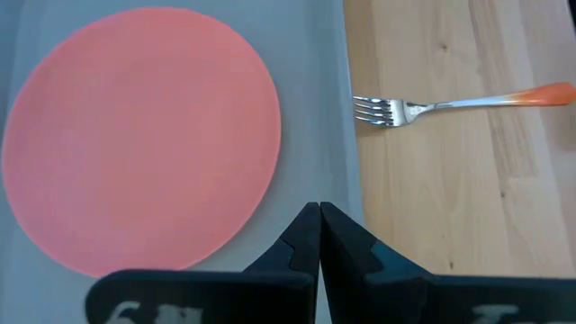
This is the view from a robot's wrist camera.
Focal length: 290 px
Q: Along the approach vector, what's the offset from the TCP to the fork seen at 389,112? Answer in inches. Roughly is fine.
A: approx. 7 in
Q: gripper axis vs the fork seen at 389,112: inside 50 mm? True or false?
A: false
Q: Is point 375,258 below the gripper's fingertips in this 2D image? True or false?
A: true
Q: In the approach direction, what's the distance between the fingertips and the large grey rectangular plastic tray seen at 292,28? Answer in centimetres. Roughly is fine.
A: approx. 22 cm
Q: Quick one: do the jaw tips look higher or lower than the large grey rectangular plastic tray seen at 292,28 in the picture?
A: lower
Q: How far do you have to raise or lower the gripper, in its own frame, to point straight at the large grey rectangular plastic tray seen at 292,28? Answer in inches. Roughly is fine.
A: 3 in up
